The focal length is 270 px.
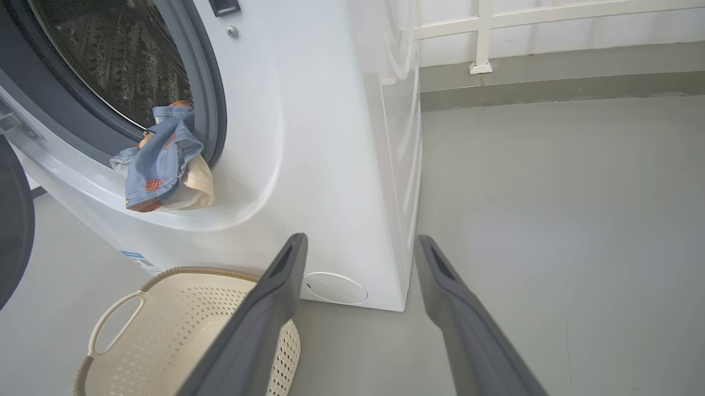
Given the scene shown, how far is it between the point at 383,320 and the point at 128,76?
61.8 centimetres

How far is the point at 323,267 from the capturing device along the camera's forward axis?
1.283 ft

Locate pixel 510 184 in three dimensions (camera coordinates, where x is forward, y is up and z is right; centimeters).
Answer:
(60.7, 2.7, 35.9)

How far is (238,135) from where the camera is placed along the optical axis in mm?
275

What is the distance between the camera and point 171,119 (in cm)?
33.4

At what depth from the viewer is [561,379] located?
0.340 metres

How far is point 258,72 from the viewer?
0.718 ft

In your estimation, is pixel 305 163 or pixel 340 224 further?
pixel 340 224

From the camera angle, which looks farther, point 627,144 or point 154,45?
point 627,144

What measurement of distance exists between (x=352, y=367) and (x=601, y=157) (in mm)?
700

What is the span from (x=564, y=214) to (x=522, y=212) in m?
0.075

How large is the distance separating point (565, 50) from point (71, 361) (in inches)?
62.49

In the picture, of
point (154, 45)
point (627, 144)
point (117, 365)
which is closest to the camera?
point (117, 365)

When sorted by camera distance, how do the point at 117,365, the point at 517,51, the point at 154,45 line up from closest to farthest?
the point at 117,365 < the point at 154,45 < the point at 517,51

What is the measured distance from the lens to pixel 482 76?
2.810 feet

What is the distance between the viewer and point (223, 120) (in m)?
0.268

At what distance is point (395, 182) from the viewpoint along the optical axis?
301mm

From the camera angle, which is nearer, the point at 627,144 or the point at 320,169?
the point at 320,169

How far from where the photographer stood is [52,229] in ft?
3.079

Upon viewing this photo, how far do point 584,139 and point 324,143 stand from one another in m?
0.743

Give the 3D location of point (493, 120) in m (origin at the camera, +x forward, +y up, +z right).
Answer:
(0.804, 0.230, 0.423)

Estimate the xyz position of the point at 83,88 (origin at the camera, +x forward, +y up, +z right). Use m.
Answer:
(0.380, 0.162, -0.401)

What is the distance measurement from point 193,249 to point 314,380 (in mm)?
291
